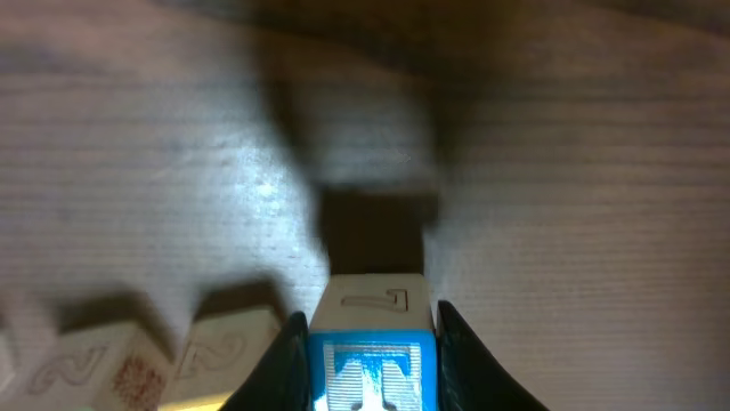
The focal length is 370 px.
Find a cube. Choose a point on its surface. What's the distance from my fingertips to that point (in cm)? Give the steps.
Where the fingertips would meet: at (360, 339), depth ≈ 9.5 cm
Cube: at (371, 329), depth ≈ 8.2 cm
Ahead = object depth − fingertip depth = 8.2 − 9.5 = -1.3 cm
Right of the fingertips ≈ 0.2 cm
Down from the fingertips ≈ -0.7 cm
Total distance = √(ahead² + right² + down²) = √((-1.3)² + 0.2² + (-0.7)²) = 1.5 cm
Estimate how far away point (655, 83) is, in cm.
8.7
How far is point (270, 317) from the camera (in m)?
0.119
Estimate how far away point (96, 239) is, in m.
0.102
